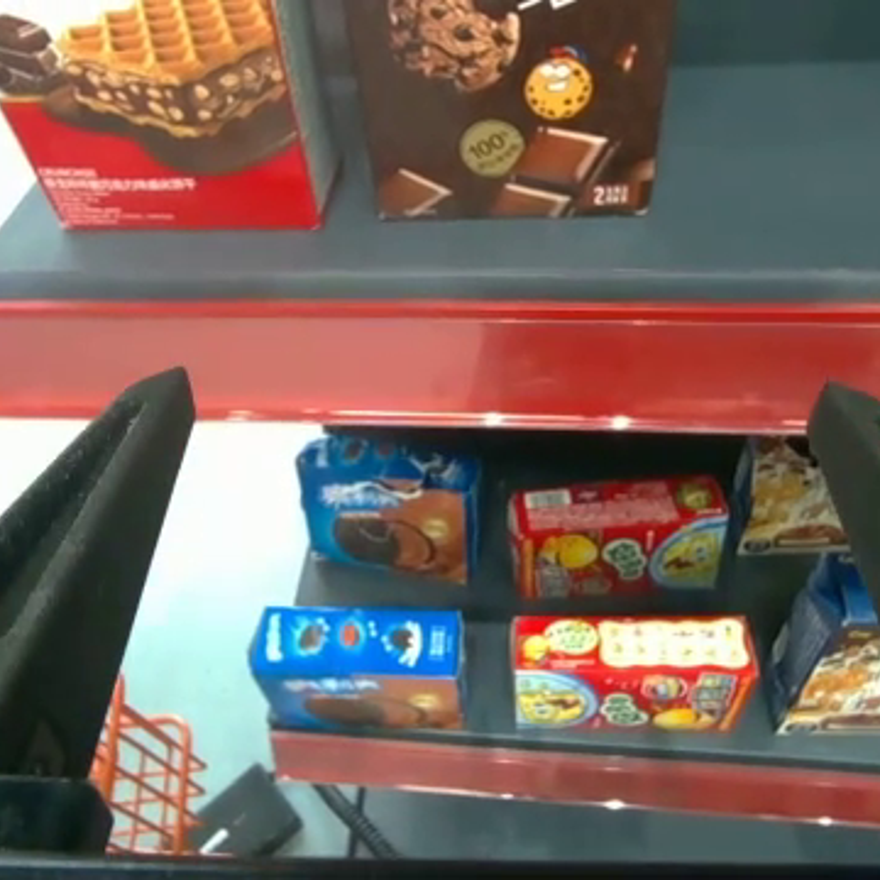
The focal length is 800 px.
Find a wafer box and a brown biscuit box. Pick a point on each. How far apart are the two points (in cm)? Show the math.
Wafer box: at (157, 89), depth ≈ 24.2 cm
Brown biscuit box: at (512, 84), depth ≈ 23.2 cm
Difference in the image plane ≈ 10.6 cm
Depth difference = 24.2 - 23.2 = 1.0 cm
Distance = sqrt(difference in the image plane^2 + depth difference^2) = sqrt(10.6^2 + 1.0^2) = 10.6 cm
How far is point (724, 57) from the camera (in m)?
0.317
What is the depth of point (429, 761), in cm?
56.8
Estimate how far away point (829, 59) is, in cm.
31.3
